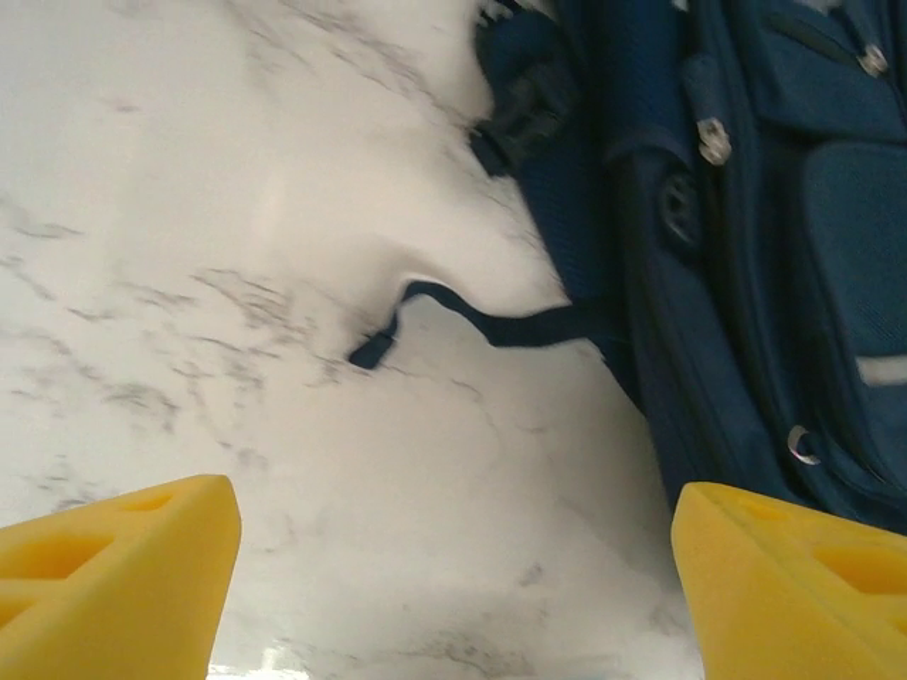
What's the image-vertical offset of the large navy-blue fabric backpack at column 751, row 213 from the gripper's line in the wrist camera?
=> Up: 1.9 cm.
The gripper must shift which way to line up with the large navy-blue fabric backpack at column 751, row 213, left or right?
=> Right.
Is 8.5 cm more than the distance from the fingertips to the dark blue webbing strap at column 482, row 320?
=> Nope.
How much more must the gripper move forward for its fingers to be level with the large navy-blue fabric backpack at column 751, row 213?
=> 15.9 cm.
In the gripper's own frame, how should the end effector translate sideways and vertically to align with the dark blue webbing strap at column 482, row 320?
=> Right: 1.1 cm / down: 3.3 cm.
